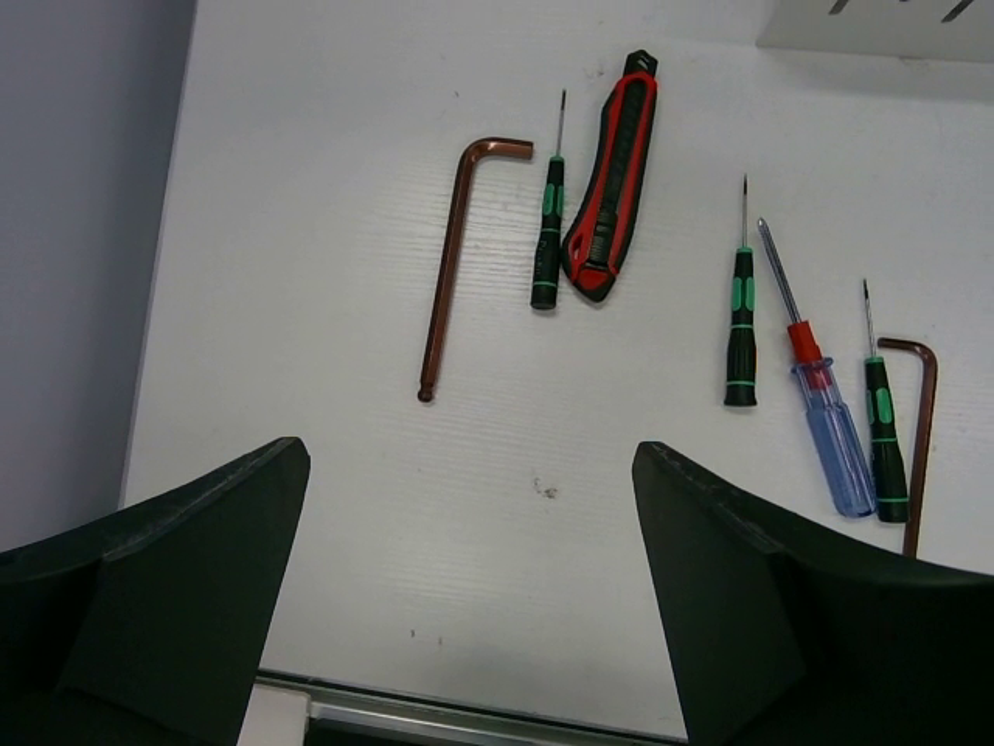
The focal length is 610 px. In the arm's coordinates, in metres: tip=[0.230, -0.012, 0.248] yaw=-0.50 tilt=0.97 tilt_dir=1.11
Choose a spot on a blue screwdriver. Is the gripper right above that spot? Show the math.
Blue screwdriver: at (820, 412)
Spot straight below the gripper: (509, 443)
Offset right in the image: about 0.186 m
Offset up in the image: about 0.018 m
Image right, in the arm's axes = (cos(yaw), sin(yaw)) = (cos(-0.50), sin(-0.50)) = (0.878, -0.479)
Image up, in the arm's axes = (-sin(yaw), cos(yaw)) = (0.479, 0.878)
Move = offset right * image right + offset up * image up = 0.186 * (0.878, -0.479) + 0.018 * (0.479, 0.878) = (0.172, -0.073) m
Goal = tip + move = (0.230, -0.012) + (0.172, -0.073) = (0.402, -0.085) m
Length of the move = sqrt(0.172^2 + (-0.073)^2) = 0.187 m
Lined up (within 0.02 m)? 0.187 >= 0.02, so no
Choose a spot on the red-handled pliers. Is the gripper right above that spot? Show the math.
Red-handled pliers: at (614, 177)
Spot straight below the gripper: (509, 443)
Offset right in the image: about 0.066 m
Offset up in the image: about 0.163 m
Image right, in the arm's axes = (cos(yaw), sin(yaw)) = (cos(-0.50), sin(-0.50)) = (0.878, -0.479)
Image up, in the arm's axes = (-sin(yaw), cos(yaw)) = (0.479, 0.878)
Move = offset right * image right + offset up * image up = 0.066 * (0.878, -0.479) + 0.163 * (0.479, 0.878) = (0.136, 0.112) m
Goal = tip + move = (0.230, -0.012) + (0.136, 0.112) = (0.366, 0.100) m
Length of the move = sqrt(0.136^2 + 0.112^2) = 0.176 m
Lined up (within 0.02 m)? 0.176 >= 0.02, so no
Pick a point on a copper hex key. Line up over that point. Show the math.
Copper hex key: at (452, 254)
Spot straight below the gripper: (509, 443)
Offset right in the image: about -0.035 m
Offset up in the image: about 0.121 m
Image right, in the arm's axes = (cos(yaw), sin(yaw)) = (cos(-0.50), sin(-0.50)) = (0.878, -0.479)
Image up, in the arm's axes = (-sin(yaw), cos(yaw)) = (0.479, 0.878)
Move = offset right * image right + offset up * image up = -0.035 * (0.878, -0.479) + 0.121 * (0.479, 0.878) = (0.027, 0.123) m
Goal = tip + move = (0.230, -0.012) + (0.027, 0.123) = (0.257, 0.111) m
Length of the move = sqrt(0.027^2 + 0.123^2) = 0.126 m
Already lined up (within 0.02 m)? 0.126 >= 0.02, so no
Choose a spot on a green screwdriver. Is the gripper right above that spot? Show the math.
Green screwdriver: at (547, 241)
Spot straight below the gripper: (509, 443)
Offset right in the image: about 0.025 m
Offset up in the image: about 0.124 m
Image right, in the arm's axes = (cos(yaw), sin(yaw)) = (cos(-0.50), sin(-0.50)) = (0.878, -0.479)
Image up, in the arm's axes = (-sin(yaw), cos(yaw)) = (0.479, 0.878)
Move = offset right * image right + offset up * image up = 0.025 * (0.878, -0.479) + 0.124 * (0.479, 0.878) = (0.081, 0.097) m
Goal = tip + move = (0.230, -0.012) + (0.081, 0.097) = (0.311, 0.085) m
Length of the move = sqrt(0.081^2 + 0.097^2) = 0.126 m
Lined up (within 0.02 m)? 0.126 >= 0.02, so no
